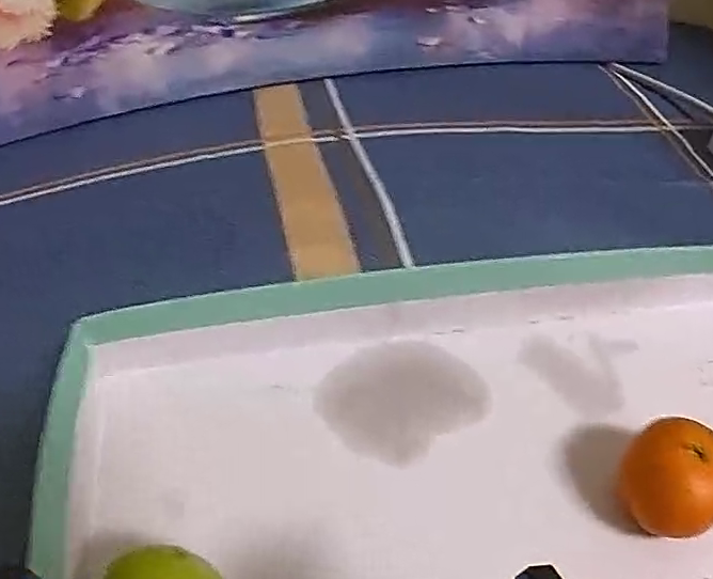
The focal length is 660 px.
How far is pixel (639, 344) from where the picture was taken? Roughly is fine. 0.25 meters
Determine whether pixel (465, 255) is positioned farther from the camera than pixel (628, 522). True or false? true
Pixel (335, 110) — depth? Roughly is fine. 0.37 meters
